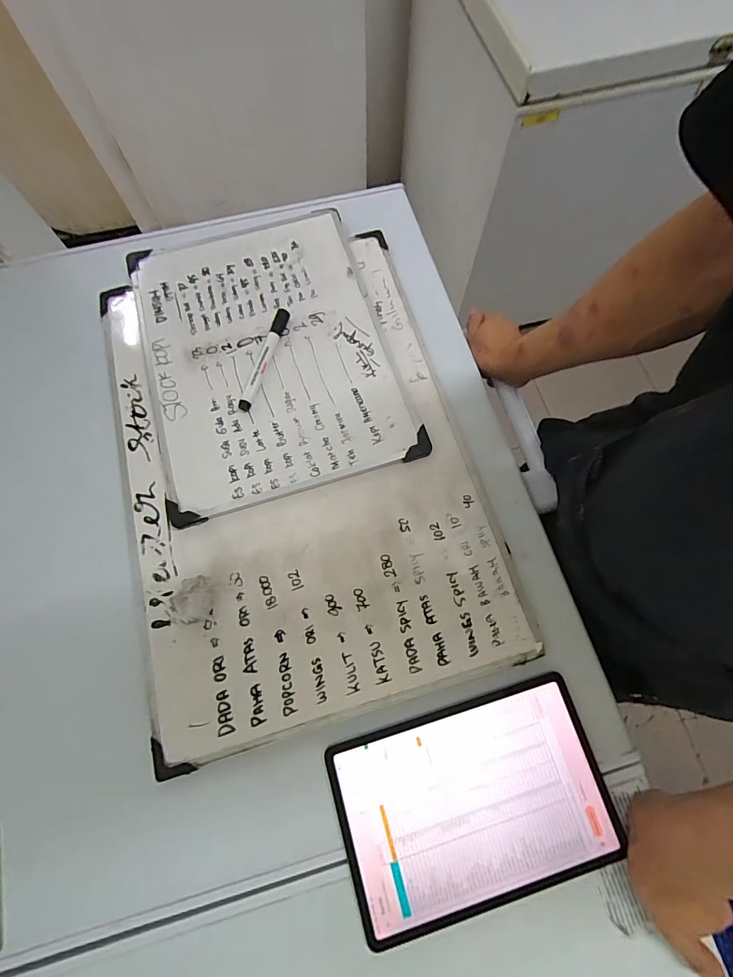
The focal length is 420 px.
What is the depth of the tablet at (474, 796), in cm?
40.0
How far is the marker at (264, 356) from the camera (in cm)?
53.1
